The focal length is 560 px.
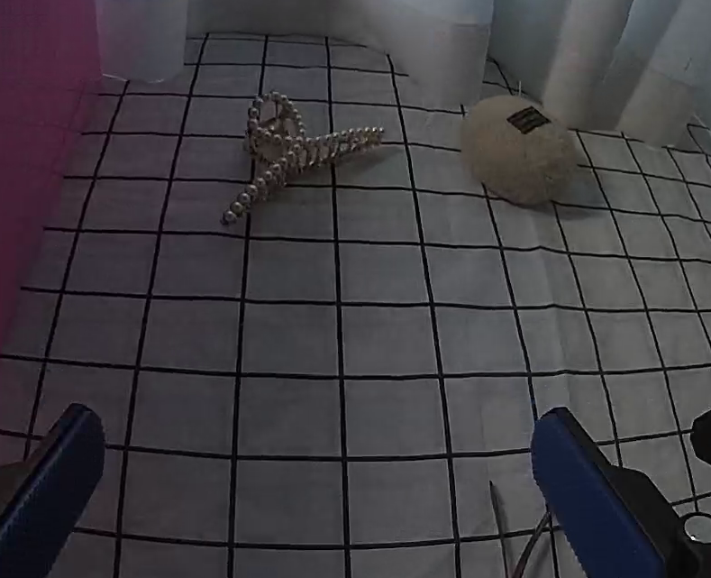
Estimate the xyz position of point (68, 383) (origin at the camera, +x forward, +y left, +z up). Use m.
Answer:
(0.227, 0.131, -0.045)

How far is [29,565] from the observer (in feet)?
0.23

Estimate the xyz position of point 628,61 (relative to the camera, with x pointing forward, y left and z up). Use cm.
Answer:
(34.7, -20.5, 16.3)

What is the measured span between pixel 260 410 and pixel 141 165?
164 millimetres

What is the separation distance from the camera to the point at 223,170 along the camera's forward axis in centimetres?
30.8

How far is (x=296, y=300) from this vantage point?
0.27 metres

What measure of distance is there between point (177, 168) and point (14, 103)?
0.384 feet

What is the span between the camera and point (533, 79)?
0.38 m

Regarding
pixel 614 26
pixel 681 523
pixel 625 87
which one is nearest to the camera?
pixel 681 523

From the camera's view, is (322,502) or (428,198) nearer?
(322,502)

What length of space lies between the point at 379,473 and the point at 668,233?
263 mm

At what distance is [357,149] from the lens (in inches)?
12.80

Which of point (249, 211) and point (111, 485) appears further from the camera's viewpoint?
point (249, 211)

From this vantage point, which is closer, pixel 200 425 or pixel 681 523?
pixel 681 523

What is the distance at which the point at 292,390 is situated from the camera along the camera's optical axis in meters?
0.24

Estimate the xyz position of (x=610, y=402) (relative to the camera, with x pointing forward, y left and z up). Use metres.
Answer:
(0.266, -0.135, -0.061)

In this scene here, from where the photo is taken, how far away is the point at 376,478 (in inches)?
9.02

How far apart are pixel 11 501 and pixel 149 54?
33.0 cm

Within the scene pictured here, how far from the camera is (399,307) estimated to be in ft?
0.91

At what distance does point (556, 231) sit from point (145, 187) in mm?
245

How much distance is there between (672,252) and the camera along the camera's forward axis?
0.33m

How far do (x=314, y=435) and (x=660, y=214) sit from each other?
0.943 feet

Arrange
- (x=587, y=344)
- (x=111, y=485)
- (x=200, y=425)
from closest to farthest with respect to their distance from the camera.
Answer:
1. (x=111, y=485)
2. (x=200, y=425)
3. (x=587, y=344)
